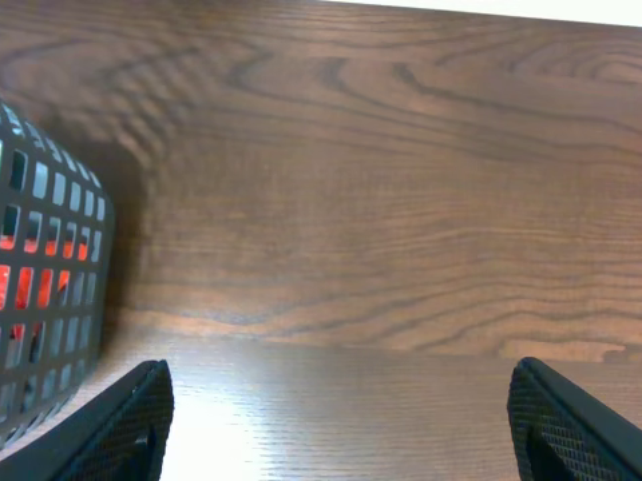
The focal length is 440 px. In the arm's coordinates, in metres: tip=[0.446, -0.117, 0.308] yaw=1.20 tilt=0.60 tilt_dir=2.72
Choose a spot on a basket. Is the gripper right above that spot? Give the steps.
Basket: at (18, 213)
Where the gripper would land: (334, 331)
Error right in the picture: about -0.191 m
Error up in the picture: about 0.075 m
Picture right, in the arm's axes = (cos(yaw), sin(yaw)) = (cos(1.20), sin(1.20)) = (0.362, 0.932)
Picture up, in the arm's axes = (-sin(yaw), cos(yaw)) = (-0.932, 0.362)
Move = error right * picture right + error up * picture up = -0.191 * (0.362, 0.932) + 0.075 * (-0.932, 0.362) = (-0.139, -0.151) m
Goal = tip + move = (0.446, -0.117) + (-0.139, -0.151) = (0.307, -0.268) m
Distance to move = sqrt((-0.139)^2 + (-0.151)^2) = 0.205 m
Lined up (within 0.02 m)? 0.205 >= 0.02, so no
